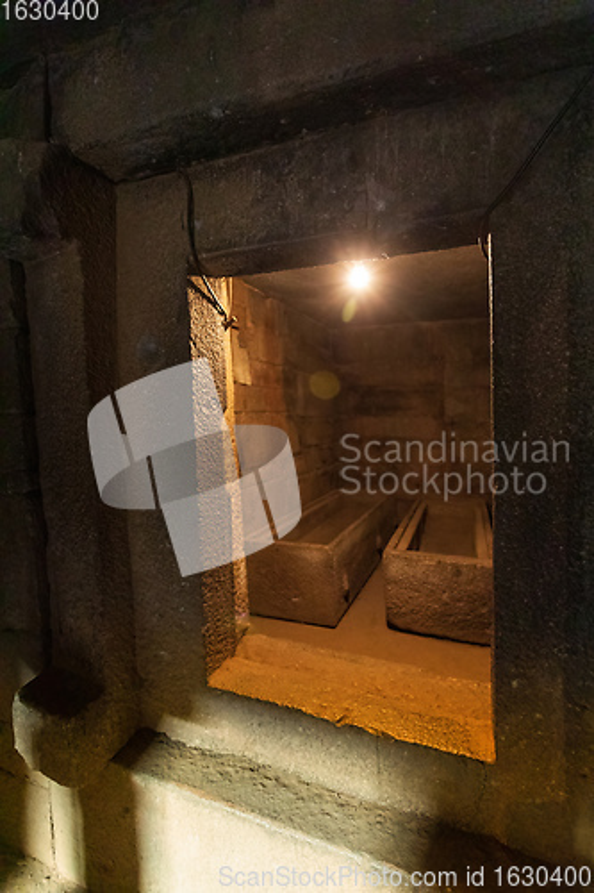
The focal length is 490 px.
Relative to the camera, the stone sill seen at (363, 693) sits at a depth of 1.44 meters.
